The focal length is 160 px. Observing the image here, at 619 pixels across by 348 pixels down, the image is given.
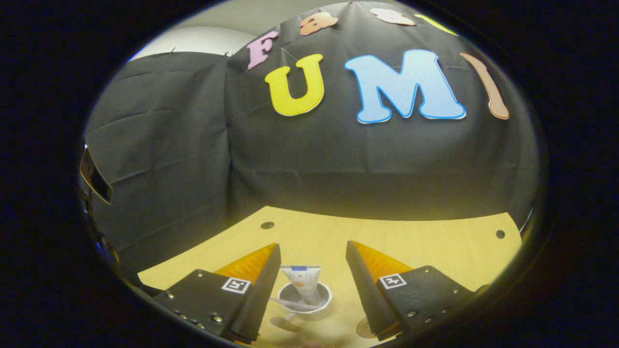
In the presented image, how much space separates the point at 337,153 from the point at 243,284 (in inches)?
20.95

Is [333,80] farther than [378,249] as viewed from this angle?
Yes

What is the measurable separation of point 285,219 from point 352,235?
266mm

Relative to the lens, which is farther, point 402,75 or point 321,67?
point 321,67

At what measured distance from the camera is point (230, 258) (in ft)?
1.13

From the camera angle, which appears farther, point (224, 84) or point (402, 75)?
point (224, 84)

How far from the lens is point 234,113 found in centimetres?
81.5

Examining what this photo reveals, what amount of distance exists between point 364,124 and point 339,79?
22.5 centimetres

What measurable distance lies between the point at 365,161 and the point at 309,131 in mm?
256

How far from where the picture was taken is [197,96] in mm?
654

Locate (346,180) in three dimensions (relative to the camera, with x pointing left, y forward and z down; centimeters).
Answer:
(-12.9, 55.6, 1.0)

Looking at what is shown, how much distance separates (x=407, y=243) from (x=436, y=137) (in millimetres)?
353

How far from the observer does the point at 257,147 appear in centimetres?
76.5

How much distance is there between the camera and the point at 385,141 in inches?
17.38

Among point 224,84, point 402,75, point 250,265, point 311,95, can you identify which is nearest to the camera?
point 250,265

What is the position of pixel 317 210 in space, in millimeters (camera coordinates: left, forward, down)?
(-30, 659, 155)

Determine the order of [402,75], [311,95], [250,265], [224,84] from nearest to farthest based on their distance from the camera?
[250,265] < [402,75] < [311,95] < [224,84]

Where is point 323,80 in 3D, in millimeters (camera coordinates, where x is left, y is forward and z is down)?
(-51, 503, -435)

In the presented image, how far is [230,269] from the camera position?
8.5 centimetres

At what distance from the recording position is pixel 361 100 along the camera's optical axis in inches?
17.67

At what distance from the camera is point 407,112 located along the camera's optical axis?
366 millimetres

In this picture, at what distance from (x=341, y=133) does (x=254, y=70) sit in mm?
718

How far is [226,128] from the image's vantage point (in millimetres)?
879
